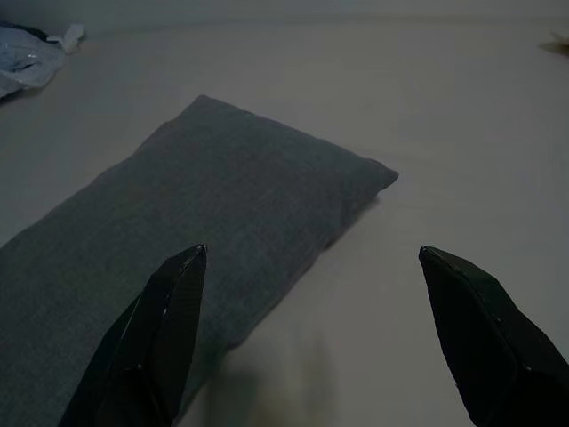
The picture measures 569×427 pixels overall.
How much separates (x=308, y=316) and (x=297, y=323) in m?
0.013

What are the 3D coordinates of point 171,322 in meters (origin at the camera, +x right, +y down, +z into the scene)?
(-0.024, 0.025, 0.079)

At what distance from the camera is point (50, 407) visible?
0.214 m

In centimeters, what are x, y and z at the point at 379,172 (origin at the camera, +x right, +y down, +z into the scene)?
(9.4, -3.7, 34.8)

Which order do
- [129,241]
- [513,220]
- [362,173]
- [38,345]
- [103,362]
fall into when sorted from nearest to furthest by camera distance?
[103,362]
[38,345]
[129,241]
[362,173]
[513,220]

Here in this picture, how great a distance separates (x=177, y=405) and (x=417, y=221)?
0.373m

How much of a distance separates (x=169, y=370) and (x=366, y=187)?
28.5 centimetres

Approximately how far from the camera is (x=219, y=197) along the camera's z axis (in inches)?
11.93

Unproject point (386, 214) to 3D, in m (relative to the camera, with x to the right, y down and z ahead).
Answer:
(0.120, 0.005, 0.413)

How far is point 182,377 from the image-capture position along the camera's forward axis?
0.084 meters

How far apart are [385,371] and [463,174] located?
0.883 ft

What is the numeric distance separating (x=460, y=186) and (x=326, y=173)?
207mm

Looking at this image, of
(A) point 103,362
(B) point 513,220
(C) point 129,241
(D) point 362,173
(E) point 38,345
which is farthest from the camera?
(B) point 513,220

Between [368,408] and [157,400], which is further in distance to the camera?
[368,408]

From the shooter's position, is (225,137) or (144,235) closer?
(144,235)

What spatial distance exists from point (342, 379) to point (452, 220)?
21.8 centimetres

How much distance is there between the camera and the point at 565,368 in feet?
0.211

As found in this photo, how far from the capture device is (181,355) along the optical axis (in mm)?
85

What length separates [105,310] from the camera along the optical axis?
0.244 m

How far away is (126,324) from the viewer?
0.245 feet

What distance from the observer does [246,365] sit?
0.319 m

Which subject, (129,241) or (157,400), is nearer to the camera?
(157,400)

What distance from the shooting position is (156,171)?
0.340 meters
